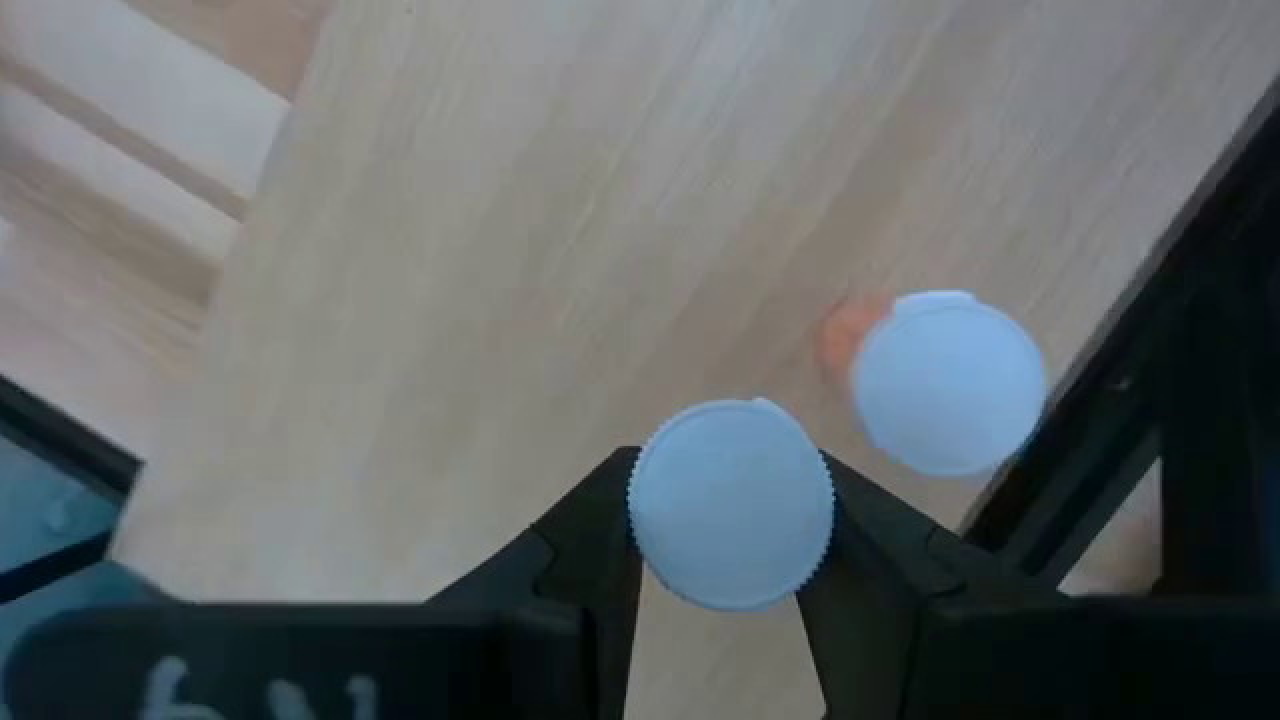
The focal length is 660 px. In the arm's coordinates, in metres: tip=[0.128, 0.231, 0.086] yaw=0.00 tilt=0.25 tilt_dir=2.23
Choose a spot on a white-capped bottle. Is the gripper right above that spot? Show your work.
White-capped bottle: at (731, 499)
Going straight down, the gripper lands at: (710, 475)
Gap right in the image ≈ 0.004 m
Gap up in the image ≈ 0.006 m (as if seen from straight overhead; perspective puts the point's pixel below the landing spot)
Image right, in the arm's axes = (cos(yaw), sin(yaw)) = (cos(0.00), sin(0.00)) = (1.000, 0.000)
Image up, in the arm's axes = (-sin(yaw), cos(yaw)) = (0.000, 1.000)
Move = gap right · image right + gap up · image up = 0.004 · (1.000, 0.000) + 0.006 · (0.000, 1.000) = (0.004, 0.006) m
New position = tip + move = (0.128, 0.231) + (0.004, 0.006) = (0.132, 0.237) m
Distance to move = √(0.004² + 0.006²) = 0.007 m
Lined up (within 0.02 m)? 0.007 < 0.02, so yes
